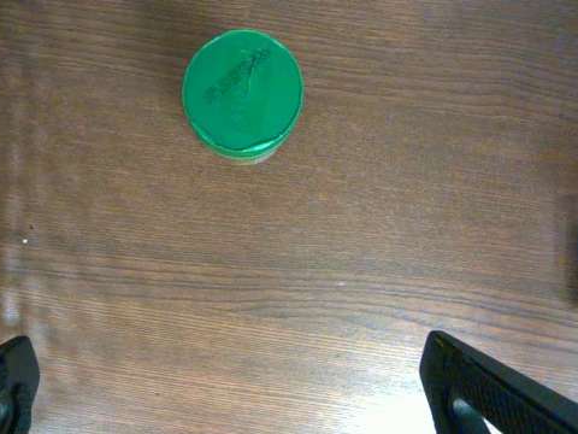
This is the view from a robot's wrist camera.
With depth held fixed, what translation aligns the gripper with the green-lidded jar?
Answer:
0.7cm right and 4.4cm up
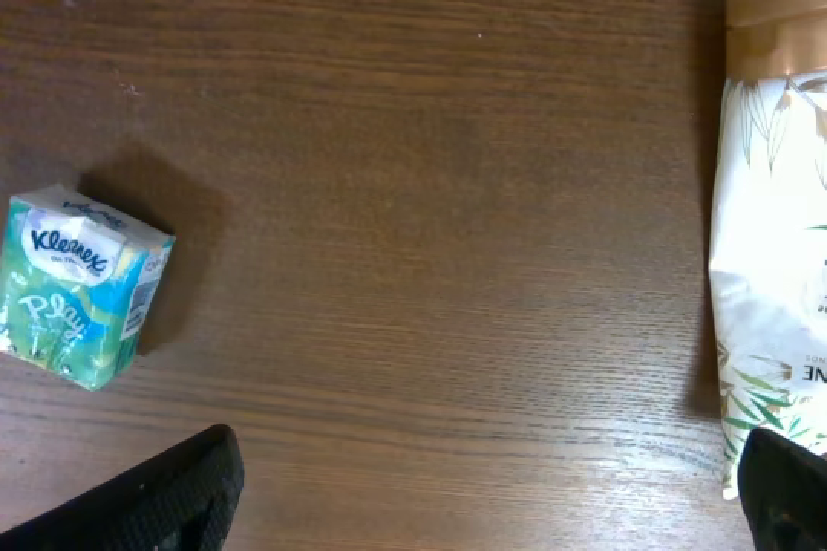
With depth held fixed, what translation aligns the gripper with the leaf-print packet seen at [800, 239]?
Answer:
11.7cm right and 0.7cm up
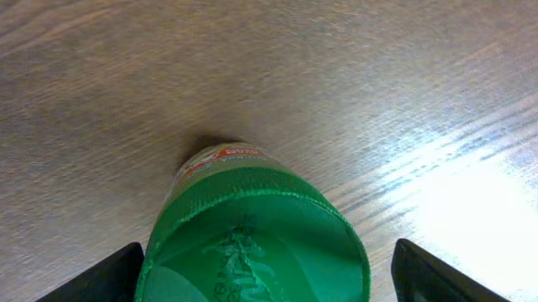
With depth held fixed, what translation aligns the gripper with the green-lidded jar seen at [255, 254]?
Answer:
0.3cm left and 0.9cm up
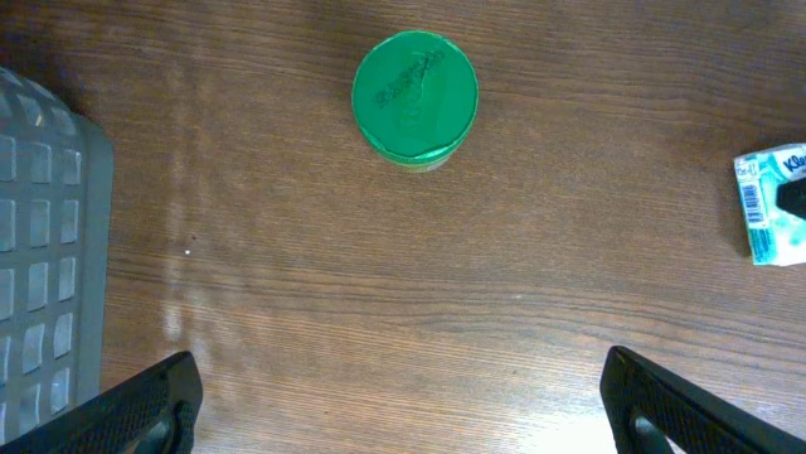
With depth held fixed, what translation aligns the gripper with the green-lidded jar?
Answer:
0.7cm right and 4.5cm up
